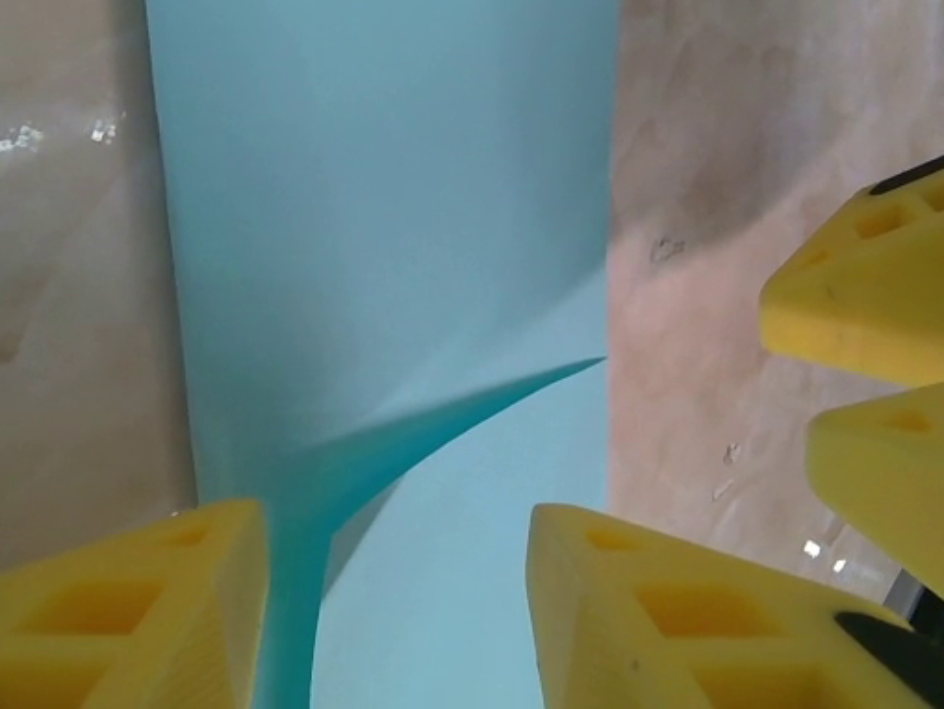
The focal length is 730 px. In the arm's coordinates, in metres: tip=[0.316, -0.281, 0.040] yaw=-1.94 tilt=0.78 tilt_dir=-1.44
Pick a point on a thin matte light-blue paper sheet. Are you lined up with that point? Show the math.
Thin matte light-blue paper sheet: pixel (386, 97)
Spot straight below the gripper: (293, 479)
Gap right in the picture ≈ 0.017 m
Gap up in the picture ≈ 0.059 m
Picture right, in the arm's axes = (cos(yaw), sin(yaw)) = (cos(-1.94), sin(-1.94)) = (-0.361, -0.933)
Picture up, in the arm's axes = (-sin(yaw), cos(yaw)) = (0.933, -0.361)
Move = gap right * picture right + gap up * picture up = 0.017 * (-0.361, -0.933) + 0.059 * (0.933, -0.361) = (0.049, -0.037) m
New position = tip + move = (0.316, -0.281) + (0.049, -0.037) = (0.365, -0.318) m
Distance to move = sqrt(0.049^2 + (-0.037)^2) = 0.061 m
Lined up (within 0.02 m)? 0.061 >= 0.02, so no
